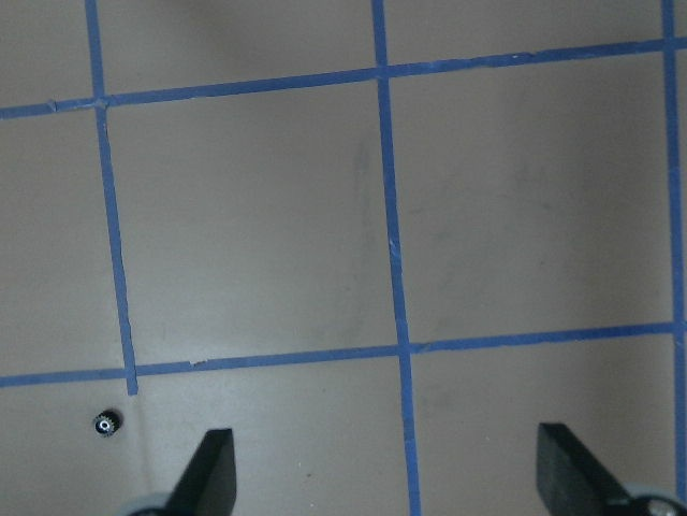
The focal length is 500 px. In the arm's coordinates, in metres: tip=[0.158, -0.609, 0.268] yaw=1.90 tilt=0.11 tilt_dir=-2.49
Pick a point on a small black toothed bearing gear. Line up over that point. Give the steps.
Small black toothed bearing gear: at (108, 421)
Going straight down, the gripper lands at: (371, 320)
Gap right in the picture ≈ -0.237 m
Gap up in the picture ≈ -0.086 m
Picture right, in the arm's axes = (cos(yaw), sin(yaw)) = (cos(1.90), sin(1.90)) = (-0.323, 0.946)
Picture up, in the arm's axes = (-sin(yaw), cos(yaw)) = (-0.946, -0.323)
Move = gap right × picture right + gap up × picture up = -0.237 × (-0.323, 0.946) + (-0.086) × (-0.946, -0.323) = (0.158, -0.196) m
New position = tip + move = (0.158, -0.609) + (0.158, -0.196) = (0.316, -0.805) m
Distance to move = √(0.158² + (-0.196)²) = 0.252 m
Lined up before the move (within 0.02 m)? 0.252 ≥ 0.02, so no
